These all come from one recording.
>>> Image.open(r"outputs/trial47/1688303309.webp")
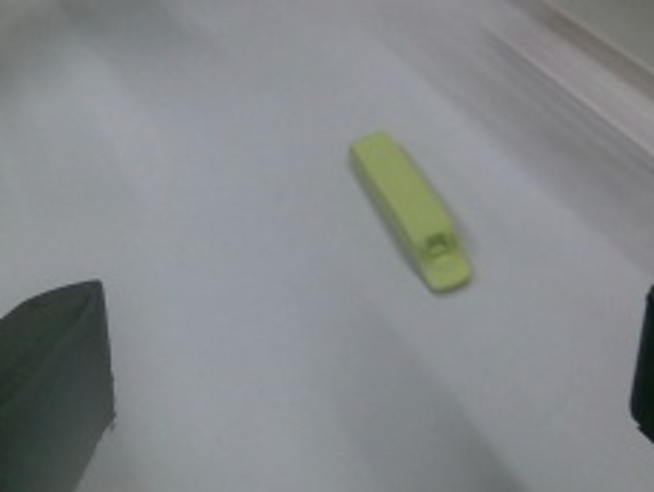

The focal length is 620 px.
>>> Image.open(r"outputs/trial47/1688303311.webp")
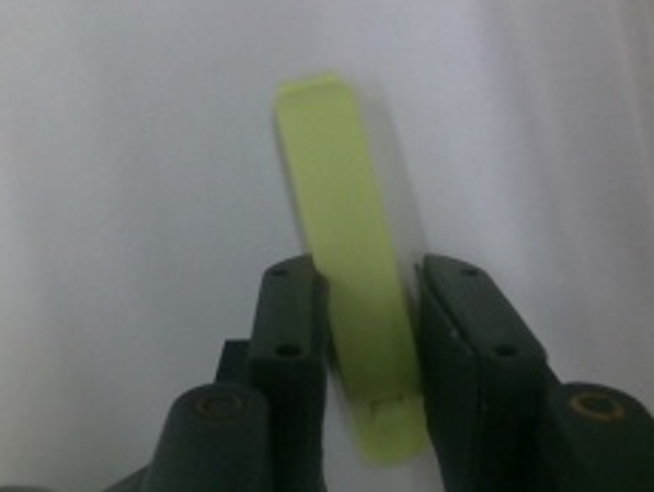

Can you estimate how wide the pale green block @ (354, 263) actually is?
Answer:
Approximately 11 mm.
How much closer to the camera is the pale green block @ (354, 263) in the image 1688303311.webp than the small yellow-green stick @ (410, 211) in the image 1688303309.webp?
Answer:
95 mm.
